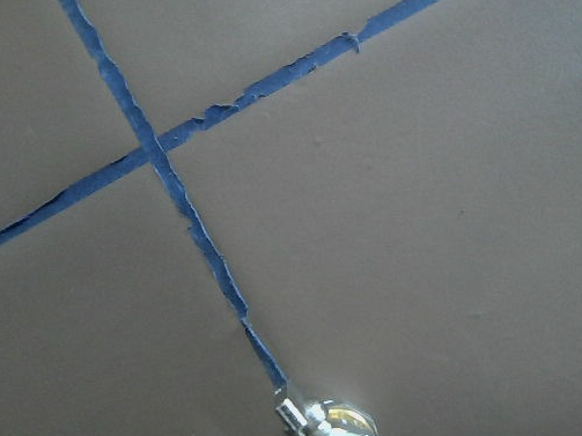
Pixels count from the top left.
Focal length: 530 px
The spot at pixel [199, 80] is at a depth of 303mm.
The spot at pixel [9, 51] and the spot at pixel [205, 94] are 113mm apart.
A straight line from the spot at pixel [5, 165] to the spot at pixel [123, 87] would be 78mm long.
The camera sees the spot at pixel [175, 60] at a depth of 305mm.
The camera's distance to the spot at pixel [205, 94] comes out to 302mm.
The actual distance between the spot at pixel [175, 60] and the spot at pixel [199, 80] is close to 18mm.
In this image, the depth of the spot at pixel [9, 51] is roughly 311mm.
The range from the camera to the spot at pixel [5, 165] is 303mm.
